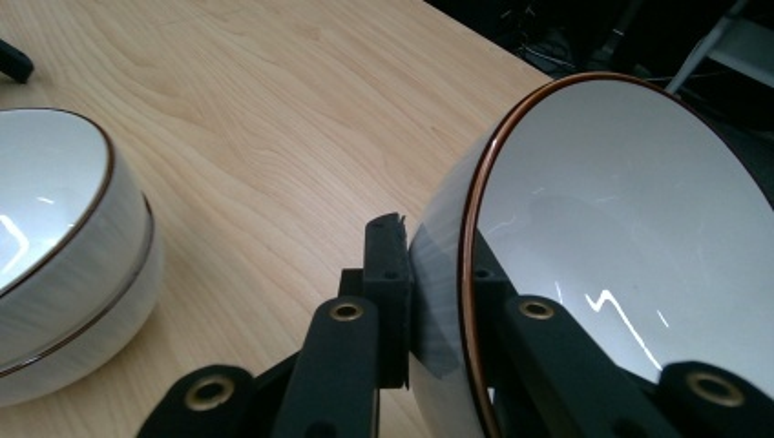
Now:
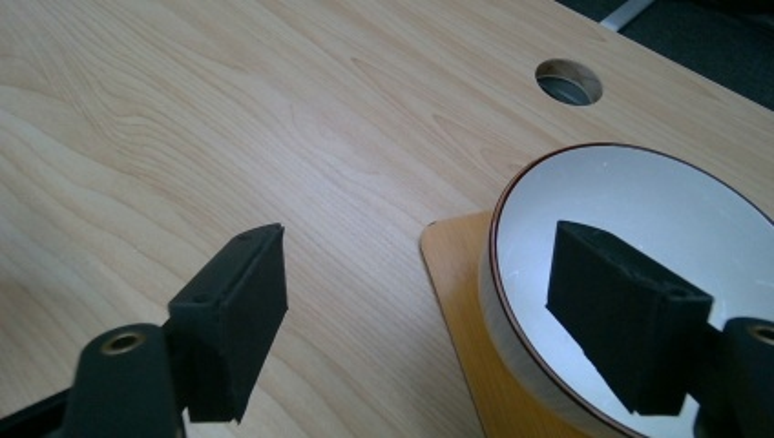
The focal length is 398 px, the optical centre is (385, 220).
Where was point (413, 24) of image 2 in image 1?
[478, 106]
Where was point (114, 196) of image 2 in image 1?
[251, 206]
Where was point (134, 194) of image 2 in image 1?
[266, 207]
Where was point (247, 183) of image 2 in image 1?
[350, 210]
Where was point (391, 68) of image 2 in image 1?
[461, 137]
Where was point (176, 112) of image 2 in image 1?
[296, 150]
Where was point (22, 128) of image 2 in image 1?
[185, 149]
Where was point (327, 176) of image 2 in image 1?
[411, 212]
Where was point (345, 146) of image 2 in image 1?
[425, 192]
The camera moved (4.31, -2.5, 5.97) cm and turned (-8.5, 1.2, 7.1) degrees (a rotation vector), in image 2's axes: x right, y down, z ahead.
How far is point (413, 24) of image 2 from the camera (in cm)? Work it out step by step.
In image 1: (478, 106)
Lens distortion: small
With the camera's turn undone = (478, 106) rotated by (8.5, -1.2, -7.1) degrees = (455, 29)
Disparity in x = 455 - 413 = 42 px
Pixels from centre = 455 - 385 = 70 px
Depth = (focal length * move right - pixels from centre * move ahead) / disparity = (398 * 4.31 - 70 * 5.97) / 42 = (1715.38 - 417.9) / 42 = 1297.48 / 42 = 30.9 cm
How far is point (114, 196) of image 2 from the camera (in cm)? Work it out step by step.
In image 1: (251, 206)
Lens distortion: small
With the camera's turn undone = (251, 206) rotated by (8.5, -1.2, -7.1) degrees = (235, 164)
Disparity in x = 235 - 114 = 121 px
Pixels from centre = 235 - 385 = -150 px
Depth = (focal length * move right - pixels from centre * move ahead) / disparity = (398 * 4.31 - (-150) * 5.97) / 121 = (1715.38 - (-895.5)) / 121 = 2610.88 / 121 = 21.6 cm
